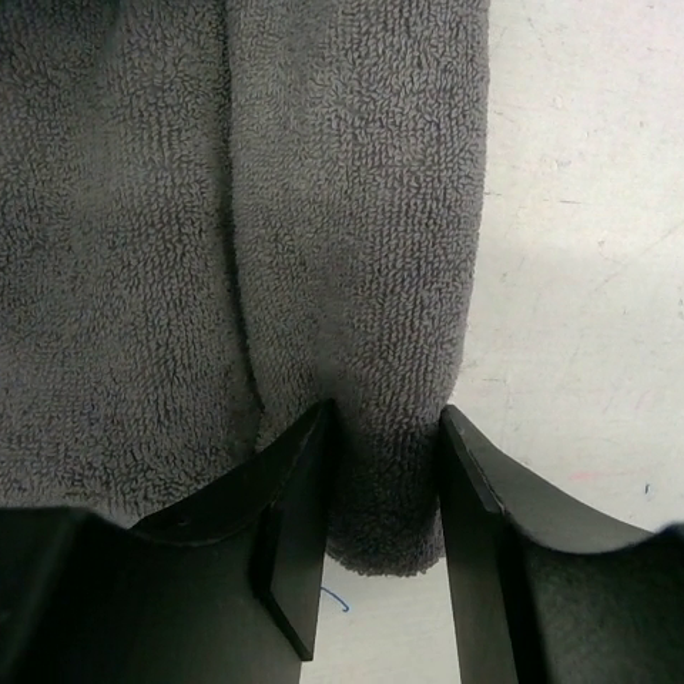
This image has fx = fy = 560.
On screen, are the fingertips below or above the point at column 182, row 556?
The fingertips appear above the point at column 182, row 556 in the image.
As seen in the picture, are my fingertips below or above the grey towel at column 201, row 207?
The fingertips appear below the grey towel at column 201, row 207 in the picture.
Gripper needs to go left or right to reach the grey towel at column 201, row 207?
Going by the photo, left.
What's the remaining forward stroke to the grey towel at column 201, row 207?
About 38 millimeters, forward only.
